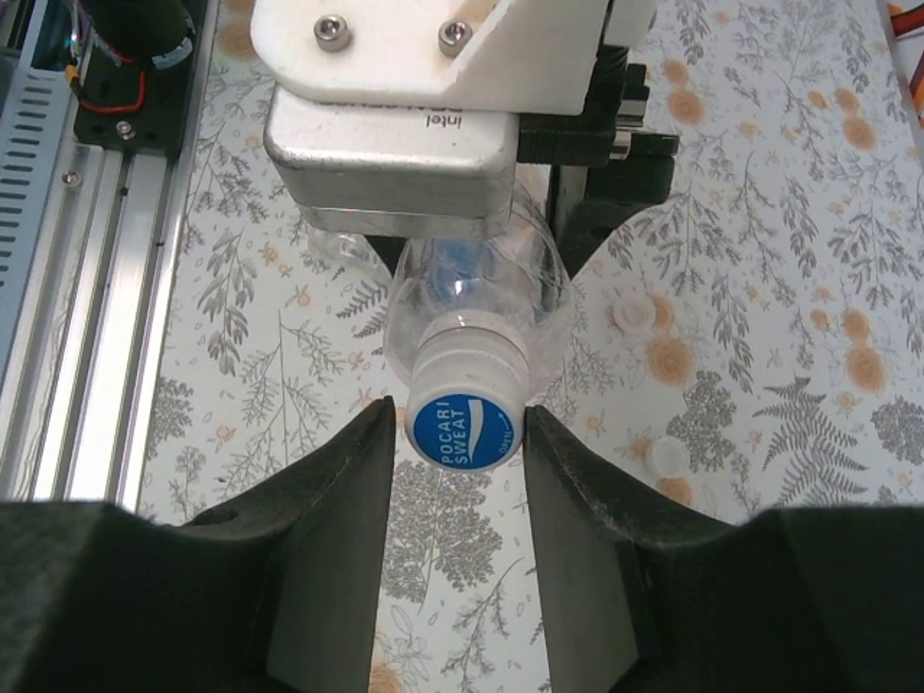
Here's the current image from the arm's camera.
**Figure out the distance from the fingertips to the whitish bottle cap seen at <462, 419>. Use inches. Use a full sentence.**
The separation between the fingertips and the whitish bottle cap seen at <462, 419> measures 0.5 in.

